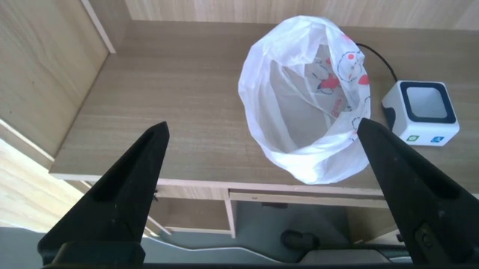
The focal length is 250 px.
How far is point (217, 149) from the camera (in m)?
0.466
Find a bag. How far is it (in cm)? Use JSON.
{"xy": [307, 97], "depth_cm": 53.2}
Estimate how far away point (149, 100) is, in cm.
53.3
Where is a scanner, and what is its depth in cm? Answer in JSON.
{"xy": [420, 111], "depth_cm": 44.6}
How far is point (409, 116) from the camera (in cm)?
44.1
